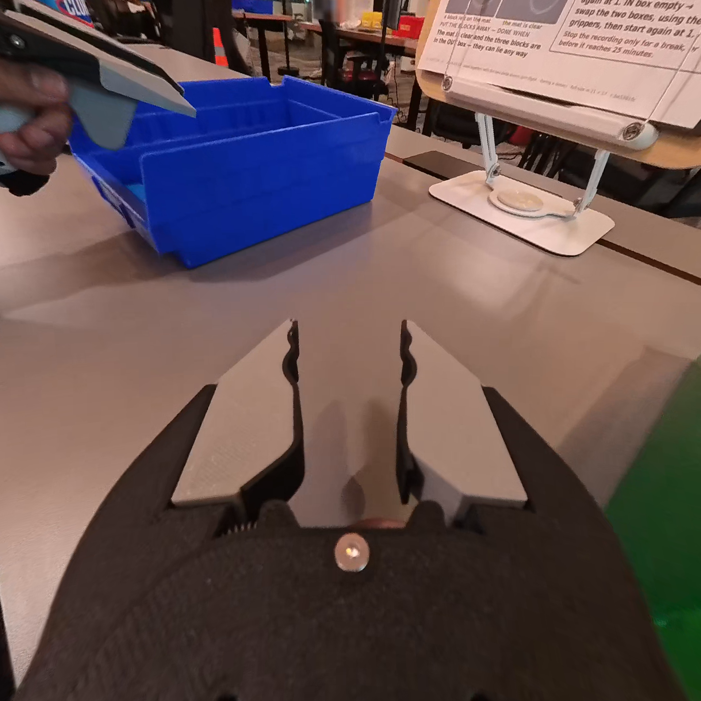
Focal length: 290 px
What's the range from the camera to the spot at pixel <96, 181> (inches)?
11.4 in
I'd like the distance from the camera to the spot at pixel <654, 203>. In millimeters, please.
1141 mm
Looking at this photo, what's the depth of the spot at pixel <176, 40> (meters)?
1.732 m
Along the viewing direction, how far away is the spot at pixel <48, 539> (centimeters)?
14.4 cm
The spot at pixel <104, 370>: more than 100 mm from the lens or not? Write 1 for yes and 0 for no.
1
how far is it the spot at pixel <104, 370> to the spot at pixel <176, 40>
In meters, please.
2.535 m
